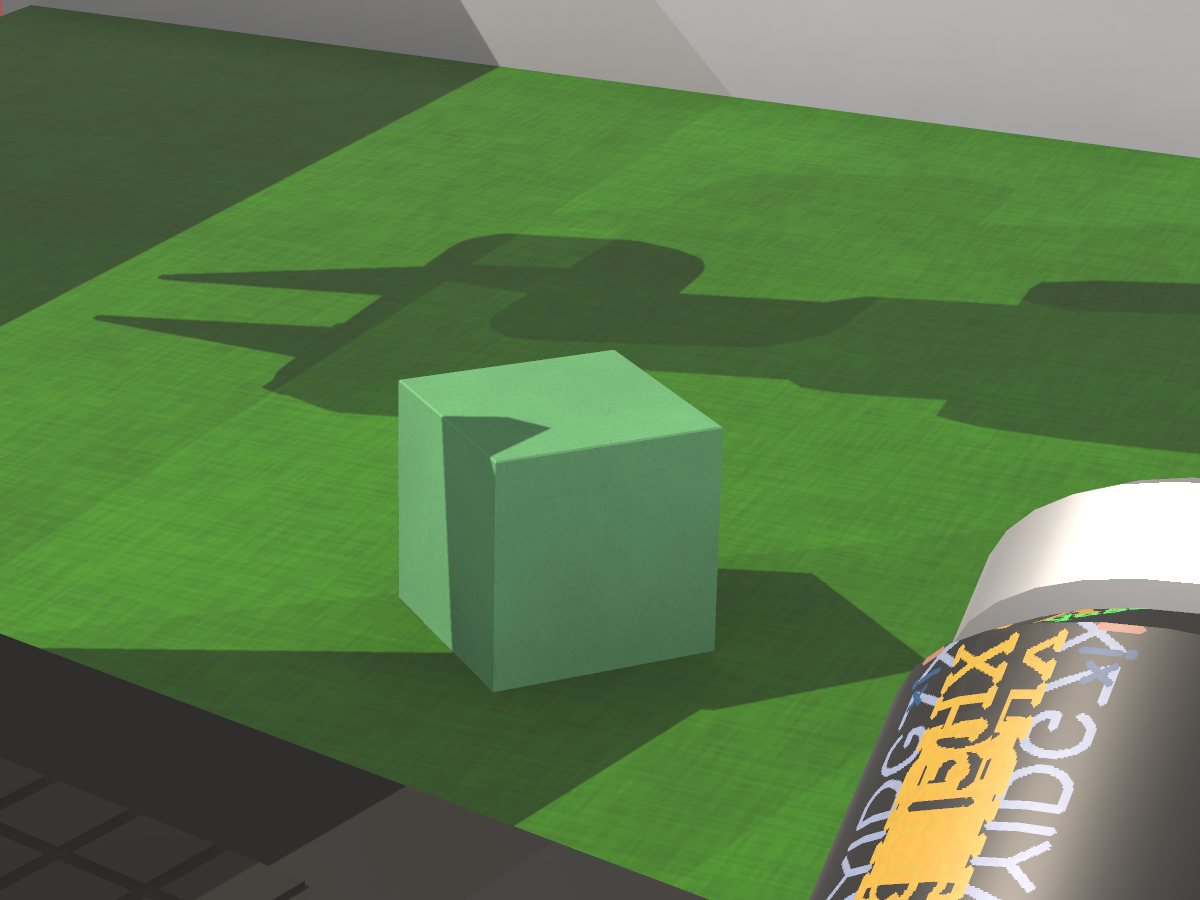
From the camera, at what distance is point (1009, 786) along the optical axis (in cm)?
26.6

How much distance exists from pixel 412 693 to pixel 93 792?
0.082m

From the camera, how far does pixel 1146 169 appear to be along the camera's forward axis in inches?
35.77

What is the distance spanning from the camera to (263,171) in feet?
2.905

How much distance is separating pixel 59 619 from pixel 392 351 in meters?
0.169

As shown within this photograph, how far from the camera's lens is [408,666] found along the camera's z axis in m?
0.579

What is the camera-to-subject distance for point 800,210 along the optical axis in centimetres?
86.1

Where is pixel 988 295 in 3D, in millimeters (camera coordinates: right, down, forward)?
(102, -40, 794)

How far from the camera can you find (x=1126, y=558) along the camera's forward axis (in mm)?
279

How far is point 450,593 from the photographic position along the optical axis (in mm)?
581

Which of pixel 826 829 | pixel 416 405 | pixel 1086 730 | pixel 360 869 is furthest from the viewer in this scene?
pixel 416 405

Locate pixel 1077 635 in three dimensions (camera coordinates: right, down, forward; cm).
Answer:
(4.3, 1.7, 27.2)

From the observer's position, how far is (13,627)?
591mm

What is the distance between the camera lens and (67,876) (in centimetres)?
47.5

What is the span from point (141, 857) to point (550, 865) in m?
0.065

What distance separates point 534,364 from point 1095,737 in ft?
1.126

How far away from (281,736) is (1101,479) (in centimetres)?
21.6

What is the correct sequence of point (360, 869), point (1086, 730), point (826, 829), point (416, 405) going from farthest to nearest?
point (416, 405) → point (826, 829) → point (360, 869) → point (1086, 730)

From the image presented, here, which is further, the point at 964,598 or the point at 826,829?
the point at 964,598

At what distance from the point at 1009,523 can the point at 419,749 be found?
164 millimetres

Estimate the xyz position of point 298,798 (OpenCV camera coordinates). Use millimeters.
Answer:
(-50, 58, 503)
